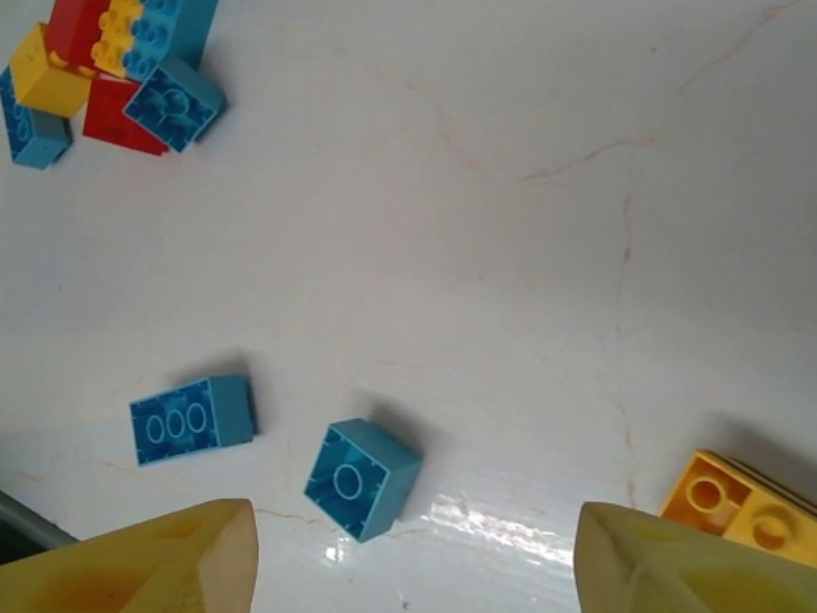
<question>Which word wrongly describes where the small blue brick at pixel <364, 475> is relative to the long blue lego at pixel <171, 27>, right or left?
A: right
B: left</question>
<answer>B</answer>
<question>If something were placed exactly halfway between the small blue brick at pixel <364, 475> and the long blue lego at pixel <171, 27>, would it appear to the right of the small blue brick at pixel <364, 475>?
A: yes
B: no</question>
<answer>B</answer>
